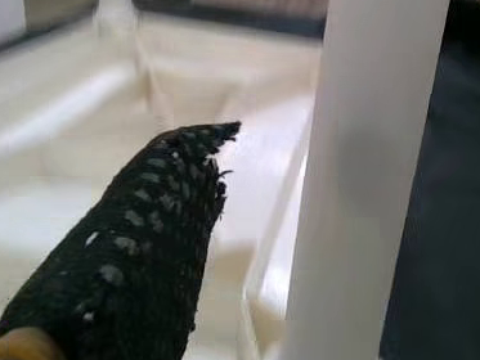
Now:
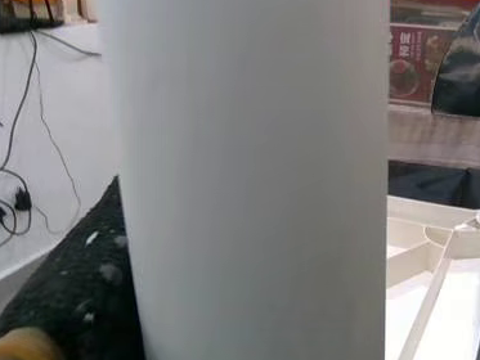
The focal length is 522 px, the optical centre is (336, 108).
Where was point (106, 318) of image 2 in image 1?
on the gripper
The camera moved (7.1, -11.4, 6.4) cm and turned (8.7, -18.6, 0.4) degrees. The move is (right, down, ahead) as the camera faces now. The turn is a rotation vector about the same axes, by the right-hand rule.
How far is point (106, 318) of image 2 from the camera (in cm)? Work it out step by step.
Match in image 1: it moves with the camera, so can't triangulate
Depth by eye ~ 5.6 cm
